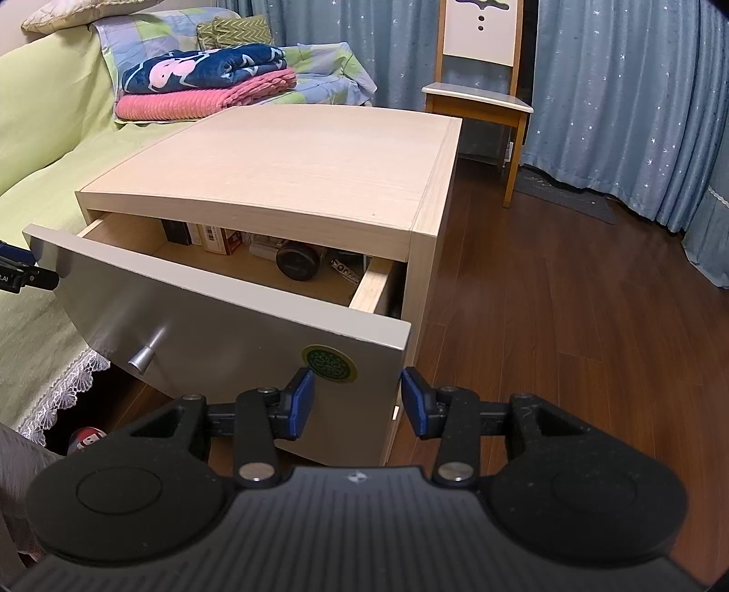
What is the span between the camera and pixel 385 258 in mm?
210

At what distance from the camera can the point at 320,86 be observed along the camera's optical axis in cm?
107.4

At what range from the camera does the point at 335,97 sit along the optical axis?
112.5 centimetres

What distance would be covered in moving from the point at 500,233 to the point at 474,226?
3.43 inches

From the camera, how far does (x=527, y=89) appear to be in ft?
3.73

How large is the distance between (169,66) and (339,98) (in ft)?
2.17

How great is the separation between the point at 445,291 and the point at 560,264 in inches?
16.57

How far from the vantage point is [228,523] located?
0.04m

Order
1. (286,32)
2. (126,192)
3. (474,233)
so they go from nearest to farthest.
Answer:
(126,192) → (474,233) → (286,32)

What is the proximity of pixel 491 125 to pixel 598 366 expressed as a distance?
44.82 inches

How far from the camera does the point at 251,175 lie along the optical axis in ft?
0.84

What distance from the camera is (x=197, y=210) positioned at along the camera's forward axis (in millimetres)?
233

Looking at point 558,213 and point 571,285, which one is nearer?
point 571,285

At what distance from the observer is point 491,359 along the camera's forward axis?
2.160ft

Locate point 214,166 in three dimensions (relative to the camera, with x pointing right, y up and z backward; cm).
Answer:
(-13.3, 11.2, -27.5)

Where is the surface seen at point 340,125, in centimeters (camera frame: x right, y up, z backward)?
(-2.4, 19.1, -36.5)

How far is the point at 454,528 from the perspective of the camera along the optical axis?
0.136ft

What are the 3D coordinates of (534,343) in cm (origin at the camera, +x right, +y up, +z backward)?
(38.9, -12.0, -68.9)

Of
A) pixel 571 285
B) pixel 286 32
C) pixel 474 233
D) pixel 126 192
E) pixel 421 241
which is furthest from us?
pixel 286 32

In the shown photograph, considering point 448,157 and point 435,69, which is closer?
point 448,157

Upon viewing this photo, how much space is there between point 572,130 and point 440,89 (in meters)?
0.67

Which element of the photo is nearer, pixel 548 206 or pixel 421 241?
pixel 421 241

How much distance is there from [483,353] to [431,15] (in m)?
1.36
